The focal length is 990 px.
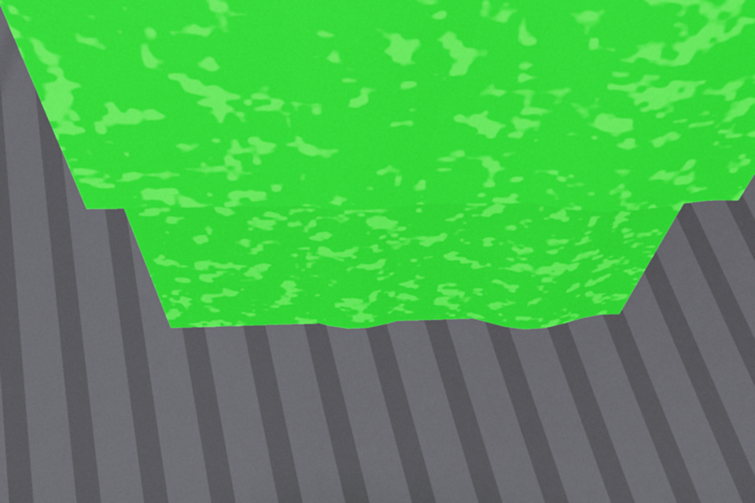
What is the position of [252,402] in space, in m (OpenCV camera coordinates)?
(-0.065, 0.079, 0.516)

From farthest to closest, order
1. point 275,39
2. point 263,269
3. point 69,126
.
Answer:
point 263,269 > point 69,126 > point 275,39

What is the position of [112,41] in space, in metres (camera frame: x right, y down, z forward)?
(-0.052, -0.041, 0.194)

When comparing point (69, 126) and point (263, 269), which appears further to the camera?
point (263, 269)

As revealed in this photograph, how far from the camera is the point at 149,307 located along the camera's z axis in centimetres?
54.1

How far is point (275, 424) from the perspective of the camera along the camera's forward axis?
0.510 meters

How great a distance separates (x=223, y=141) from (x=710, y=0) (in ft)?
0.349

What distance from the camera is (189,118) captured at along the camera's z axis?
215 mm

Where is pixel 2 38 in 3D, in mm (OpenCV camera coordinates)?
(-240, -137, 632)

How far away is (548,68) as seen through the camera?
0.671 ft

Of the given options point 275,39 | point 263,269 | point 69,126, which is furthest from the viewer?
point 263,269

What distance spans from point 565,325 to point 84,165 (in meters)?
0.361

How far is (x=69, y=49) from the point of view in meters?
0.196

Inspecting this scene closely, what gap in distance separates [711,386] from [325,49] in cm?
39.5

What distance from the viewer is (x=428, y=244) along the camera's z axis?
1.009 ft

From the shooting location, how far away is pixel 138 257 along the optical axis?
0.556 m

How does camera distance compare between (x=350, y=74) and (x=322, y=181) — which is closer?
(x=350, y=74)

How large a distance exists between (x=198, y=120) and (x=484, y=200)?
7.4 centimetres

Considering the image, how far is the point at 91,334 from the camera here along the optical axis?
1.748 feet

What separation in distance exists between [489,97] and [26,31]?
0.311 ft

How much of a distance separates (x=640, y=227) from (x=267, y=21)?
0.157 metres

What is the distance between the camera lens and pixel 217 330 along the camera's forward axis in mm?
535
